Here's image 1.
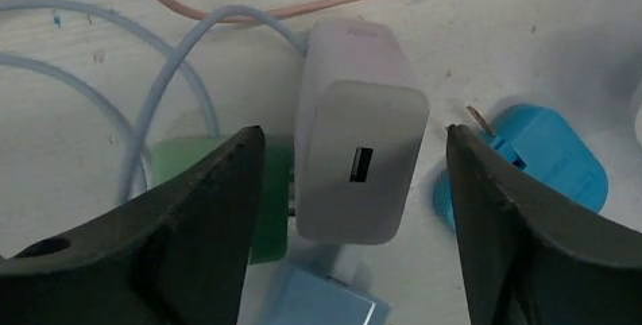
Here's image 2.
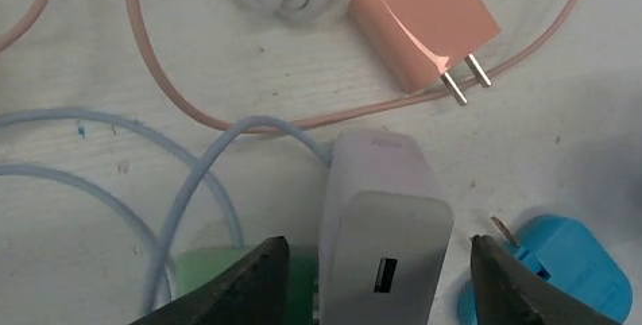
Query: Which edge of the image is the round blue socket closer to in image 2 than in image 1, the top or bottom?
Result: bottom
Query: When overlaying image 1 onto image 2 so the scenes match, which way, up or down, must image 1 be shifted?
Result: down
